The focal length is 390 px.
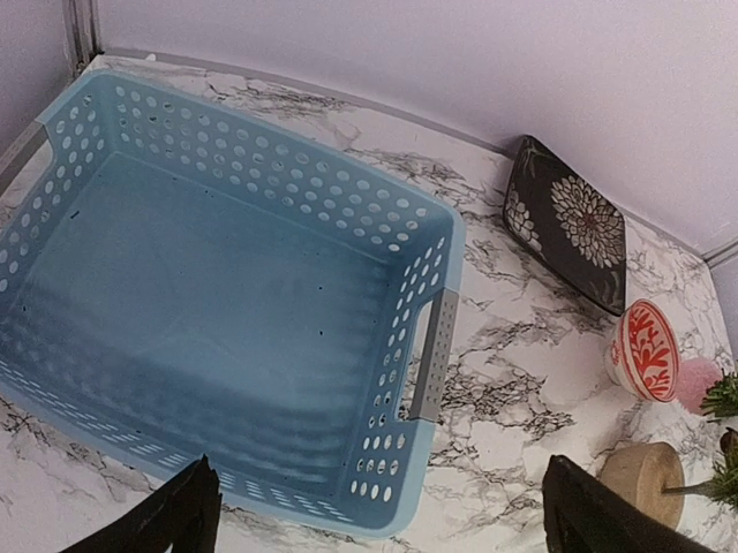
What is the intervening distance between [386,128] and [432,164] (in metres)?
0.063

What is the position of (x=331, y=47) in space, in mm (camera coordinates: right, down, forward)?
(-49, -257, 368)

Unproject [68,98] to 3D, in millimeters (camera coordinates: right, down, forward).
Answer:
(-214, -129, 190)

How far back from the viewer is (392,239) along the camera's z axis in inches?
11.63

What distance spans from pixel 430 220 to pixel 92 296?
246mm

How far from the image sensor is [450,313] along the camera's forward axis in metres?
0.223

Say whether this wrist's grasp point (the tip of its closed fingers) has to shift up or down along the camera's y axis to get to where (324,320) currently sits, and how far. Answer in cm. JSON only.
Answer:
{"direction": "up", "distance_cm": 2.7}

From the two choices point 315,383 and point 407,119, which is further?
point 407,119

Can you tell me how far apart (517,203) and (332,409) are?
294mm

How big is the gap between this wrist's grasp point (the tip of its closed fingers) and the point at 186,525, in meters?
0.051

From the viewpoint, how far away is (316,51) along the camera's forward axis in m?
0.372

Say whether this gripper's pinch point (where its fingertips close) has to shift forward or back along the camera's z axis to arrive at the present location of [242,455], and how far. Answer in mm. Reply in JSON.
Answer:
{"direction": "forward", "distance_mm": 128}

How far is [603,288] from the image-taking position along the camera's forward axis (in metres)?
0.407

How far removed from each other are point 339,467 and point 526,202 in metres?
0.340

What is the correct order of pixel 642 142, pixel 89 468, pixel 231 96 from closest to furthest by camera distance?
pixel 89 468 → pixel 231 96 → pixel 642 142

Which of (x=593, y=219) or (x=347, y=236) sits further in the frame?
(x=593, y=219)

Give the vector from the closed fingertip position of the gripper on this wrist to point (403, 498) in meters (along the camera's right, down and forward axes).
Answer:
(0.012, 0.051, 0.076)

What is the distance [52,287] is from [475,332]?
33.9cm

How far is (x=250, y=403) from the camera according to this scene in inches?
9.32

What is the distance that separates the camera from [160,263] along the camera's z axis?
0.251 m

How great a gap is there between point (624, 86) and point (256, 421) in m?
0.527

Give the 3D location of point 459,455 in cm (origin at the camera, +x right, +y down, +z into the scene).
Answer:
(6.4, 13.2, 27.5)

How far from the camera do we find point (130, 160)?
270mm

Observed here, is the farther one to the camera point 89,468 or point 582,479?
point 89,468

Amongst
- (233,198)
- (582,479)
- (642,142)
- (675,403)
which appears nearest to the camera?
(582,479)

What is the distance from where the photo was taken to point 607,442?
0.333m

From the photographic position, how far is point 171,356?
0.752ft
